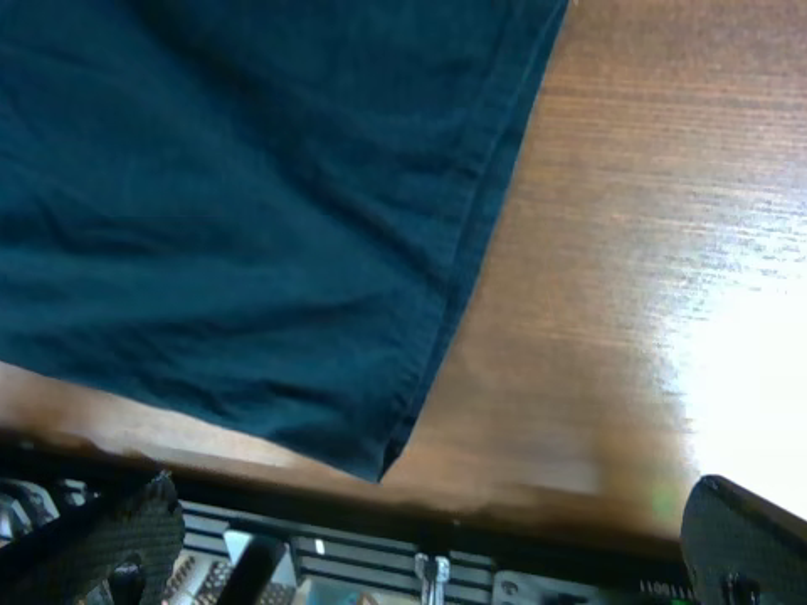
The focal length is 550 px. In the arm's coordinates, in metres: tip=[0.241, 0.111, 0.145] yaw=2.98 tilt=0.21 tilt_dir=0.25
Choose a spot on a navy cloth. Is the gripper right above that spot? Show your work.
Navy cloth: pixel (207, 173)
Where the gripper would land: (505, 205)
Gap right in the picture ≈ -0.136 m
Gap up in the picture ≈ 0.006 m
Picture right, in the arm's axes = (cos(yaw), sin(yaw)) = (cos(2.98), sin(2.98)) = (-0.987, 0.161)
Picture up, in the arm's axes = (-sin(yaw), cos(yaw)) = (-0.161, -0.987)
Move = gap right × picture right + gap up × picture up = -0.136 × (-0.987, 0.161) + 0.006 × (-0.161, -0.987) = (0.133, -0.028) m
New position = tip + move = (0.241, 0.111) + (0.133, -0.028) = (0.374, 0.083) m
Distance to move = √(0.133² + (-0.028)²) = 0.136 m
Lined up (within 0.02 m)? 0.136 ≥ 0.02, so no
